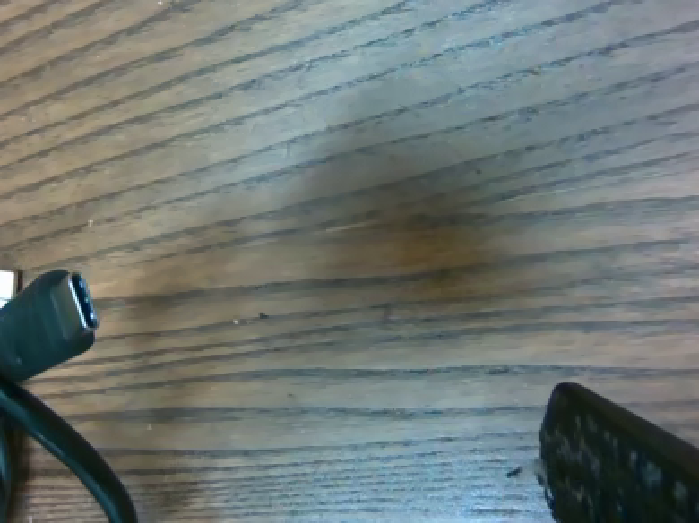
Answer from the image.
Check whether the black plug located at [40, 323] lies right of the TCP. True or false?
False
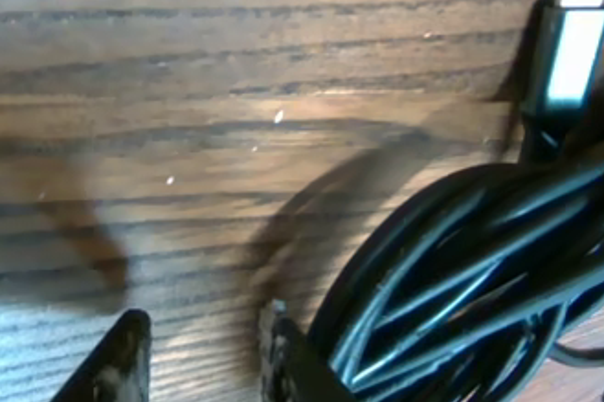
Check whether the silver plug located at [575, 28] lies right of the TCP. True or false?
True
